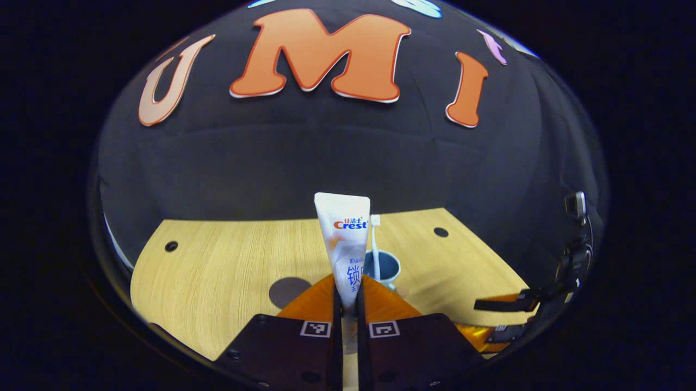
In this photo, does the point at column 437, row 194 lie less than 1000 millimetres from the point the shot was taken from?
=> Yes.
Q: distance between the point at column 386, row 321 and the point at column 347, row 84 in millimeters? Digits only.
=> 434
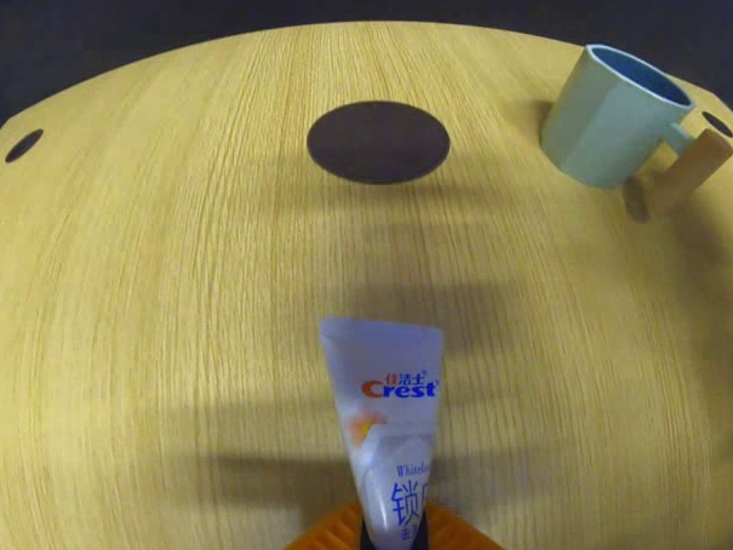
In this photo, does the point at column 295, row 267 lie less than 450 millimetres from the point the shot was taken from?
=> Yes.
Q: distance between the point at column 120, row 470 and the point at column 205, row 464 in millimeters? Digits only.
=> 52
